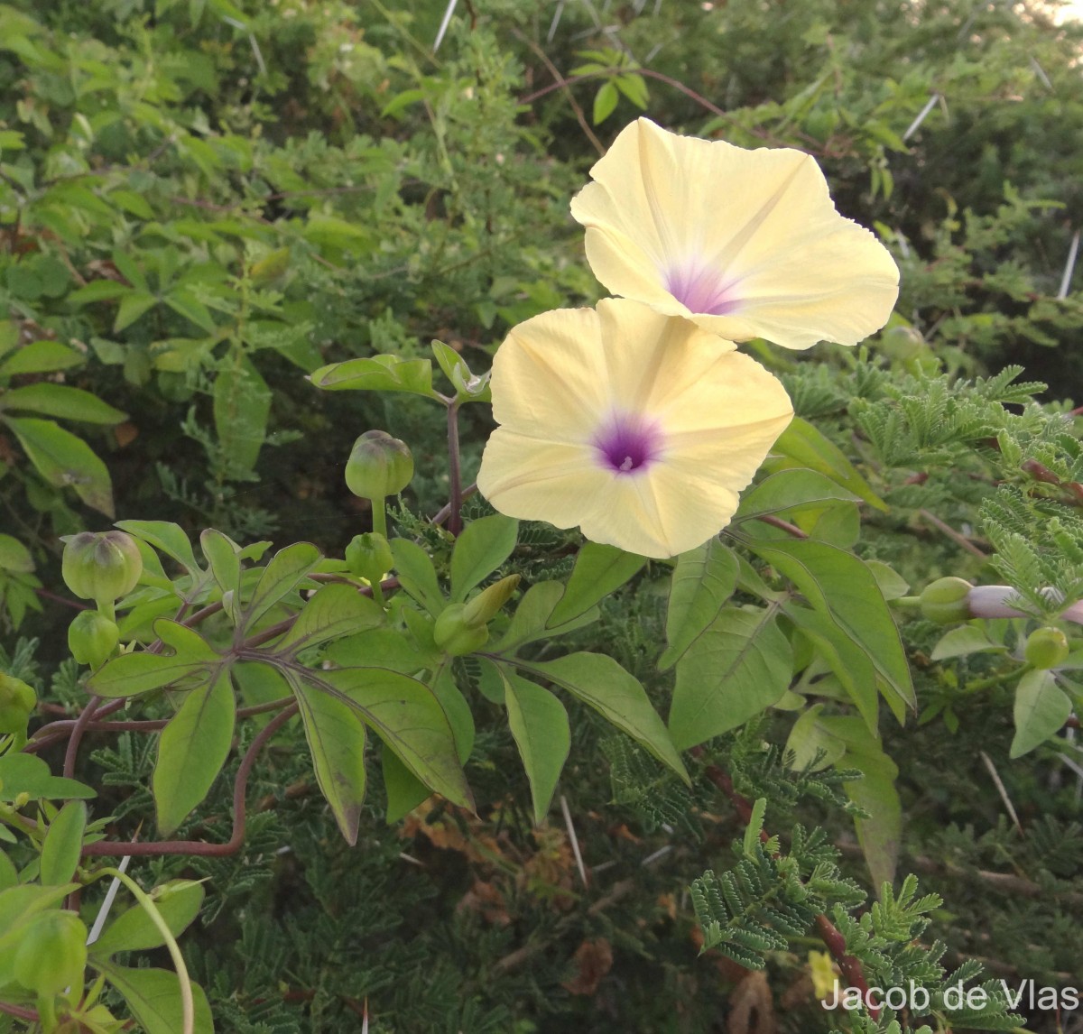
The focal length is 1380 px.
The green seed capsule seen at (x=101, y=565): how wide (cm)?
1.6 cm
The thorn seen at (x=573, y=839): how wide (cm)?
0.2 cm
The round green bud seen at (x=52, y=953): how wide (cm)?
1.4 cm
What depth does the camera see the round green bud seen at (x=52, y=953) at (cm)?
22.6 cm
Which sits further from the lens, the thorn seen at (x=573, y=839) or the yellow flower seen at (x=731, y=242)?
The thorn
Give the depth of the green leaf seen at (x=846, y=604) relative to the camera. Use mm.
273 mm
